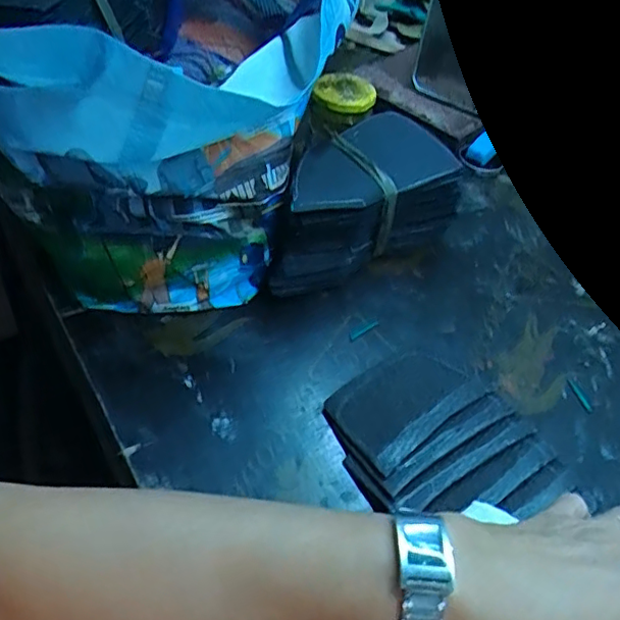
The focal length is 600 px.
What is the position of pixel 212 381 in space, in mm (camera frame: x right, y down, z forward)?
(-68, 50, 419)

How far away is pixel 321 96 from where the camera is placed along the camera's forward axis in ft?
1.654

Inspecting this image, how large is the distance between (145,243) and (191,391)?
0.109 meters

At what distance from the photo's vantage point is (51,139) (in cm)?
35.1

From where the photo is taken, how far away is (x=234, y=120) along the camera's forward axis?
0.345 metres

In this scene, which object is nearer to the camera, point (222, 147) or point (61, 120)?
point (61, 120)

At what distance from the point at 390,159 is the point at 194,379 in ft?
0.773

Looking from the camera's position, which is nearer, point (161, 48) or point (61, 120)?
point (61, 120)

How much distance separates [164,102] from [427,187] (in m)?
0.237

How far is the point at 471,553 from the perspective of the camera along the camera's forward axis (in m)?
0.243

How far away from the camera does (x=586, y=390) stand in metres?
0.450

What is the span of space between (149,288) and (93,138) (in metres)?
0.128

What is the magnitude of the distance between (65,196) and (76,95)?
0.336 feet

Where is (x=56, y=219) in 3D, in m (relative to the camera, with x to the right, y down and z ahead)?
(-0.188, -0.067, 0.442)

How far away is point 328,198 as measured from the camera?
44.1 cm

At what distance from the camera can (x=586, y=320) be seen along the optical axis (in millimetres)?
502

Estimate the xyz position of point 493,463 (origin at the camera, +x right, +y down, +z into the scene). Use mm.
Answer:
(117, 98, 380)

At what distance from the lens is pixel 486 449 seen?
0.386m

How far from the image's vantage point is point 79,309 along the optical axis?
453 millimetres

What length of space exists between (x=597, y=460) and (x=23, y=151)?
421 millimetres

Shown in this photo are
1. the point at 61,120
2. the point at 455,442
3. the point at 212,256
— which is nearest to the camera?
the point at 61,120

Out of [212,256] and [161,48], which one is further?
[161,48]

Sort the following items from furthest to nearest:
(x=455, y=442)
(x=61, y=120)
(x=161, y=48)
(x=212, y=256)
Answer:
(x=161, y=48) → (x=212, y=256) → (x=455, y=442) → (x=61, y=120)
